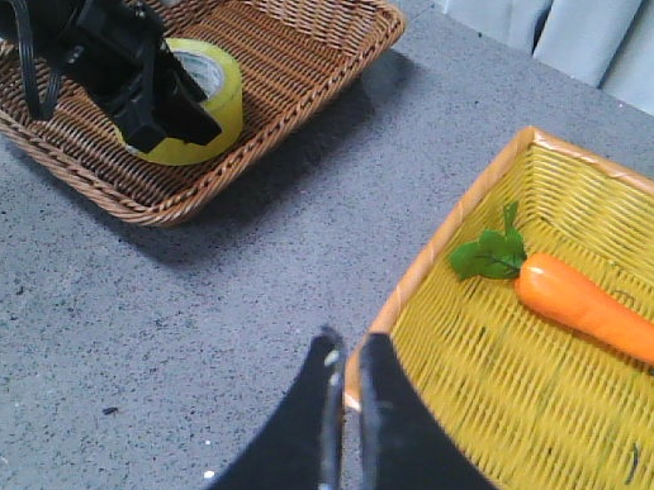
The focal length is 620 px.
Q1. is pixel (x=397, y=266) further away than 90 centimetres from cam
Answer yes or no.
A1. No

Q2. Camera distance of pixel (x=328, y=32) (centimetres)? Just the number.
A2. 62.3

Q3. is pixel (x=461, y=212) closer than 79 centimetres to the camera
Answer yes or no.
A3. Yes

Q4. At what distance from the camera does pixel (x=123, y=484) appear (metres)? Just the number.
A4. 0.383

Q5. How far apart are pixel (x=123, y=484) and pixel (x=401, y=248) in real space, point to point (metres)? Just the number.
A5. 0.254

